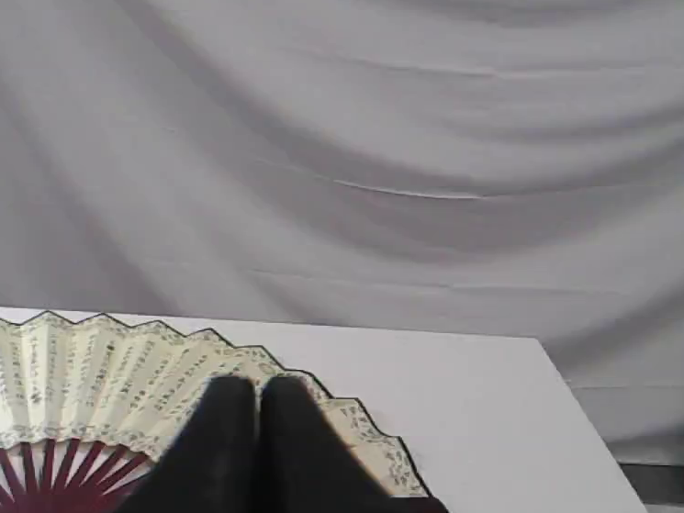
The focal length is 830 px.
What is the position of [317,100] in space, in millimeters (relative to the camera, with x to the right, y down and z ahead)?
(-47, -295, 1570)

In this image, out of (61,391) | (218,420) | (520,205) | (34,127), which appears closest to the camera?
(218,420)

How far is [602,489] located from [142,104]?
1100mm

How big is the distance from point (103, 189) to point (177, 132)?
0.616 ft

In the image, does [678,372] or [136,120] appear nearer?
[136,120]

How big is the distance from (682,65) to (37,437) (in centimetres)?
139.1

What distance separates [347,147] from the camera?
1618 mm

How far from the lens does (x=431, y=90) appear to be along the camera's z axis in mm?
1592

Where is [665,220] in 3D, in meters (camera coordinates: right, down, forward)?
(0.645, -0.074, 1.760)

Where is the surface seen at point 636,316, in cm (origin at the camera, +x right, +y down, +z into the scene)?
(61.9, 12.5, 185.5)

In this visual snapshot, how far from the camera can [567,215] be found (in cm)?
173.6

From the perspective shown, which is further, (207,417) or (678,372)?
(678,372)

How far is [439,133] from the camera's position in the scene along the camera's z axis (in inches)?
64.22

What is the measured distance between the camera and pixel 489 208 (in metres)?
1.712

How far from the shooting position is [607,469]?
0.752 metres

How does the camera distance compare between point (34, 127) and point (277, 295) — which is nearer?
point (34, 127)

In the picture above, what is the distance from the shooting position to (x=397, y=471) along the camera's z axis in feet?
2.300

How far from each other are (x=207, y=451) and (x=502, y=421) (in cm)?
73.2

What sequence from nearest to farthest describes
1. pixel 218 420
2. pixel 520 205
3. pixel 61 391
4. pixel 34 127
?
pixel 218 420 < pixel 61 391 < pixel 34 127 < pixel 520 205

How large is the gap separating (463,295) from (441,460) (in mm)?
1081

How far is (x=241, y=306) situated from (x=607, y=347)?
0.797 metres

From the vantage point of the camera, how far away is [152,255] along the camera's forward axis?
1.662m

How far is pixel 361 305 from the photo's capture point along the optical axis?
1777 mm
